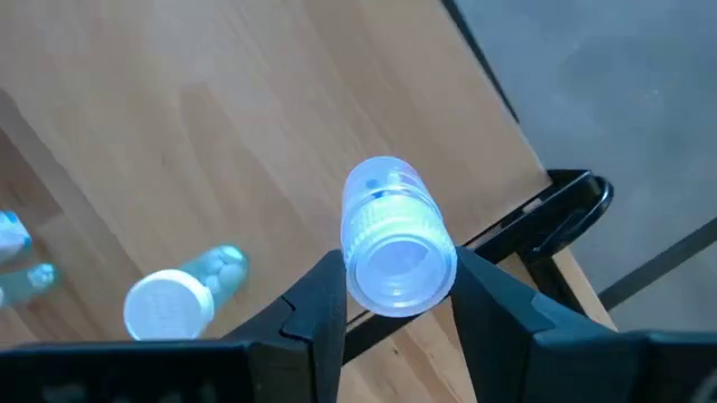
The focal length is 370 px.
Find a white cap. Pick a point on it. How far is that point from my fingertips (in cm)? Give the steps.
Where the fingertips would meet: pixel (399, 265), depth ≈ 10.9 cm
White cap: pixel (168, 301), depth ≈ 12.0 cm
Ahead = object depth − fingertip depth = 12.0 − 10.9 = 1.1 cm
Right of the fingertips ≈ -7.5 cm
Down from the fingertips ≈ 1.4 cm
Straight-line distance = √(ahead² + right² + down²) = √(1.1² + (-7.5)² + 1.4²) = 7.7 cm
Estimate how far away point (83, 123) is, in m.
0.171
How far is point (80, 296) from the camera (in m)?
0.323
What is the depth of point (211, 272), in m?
0.163
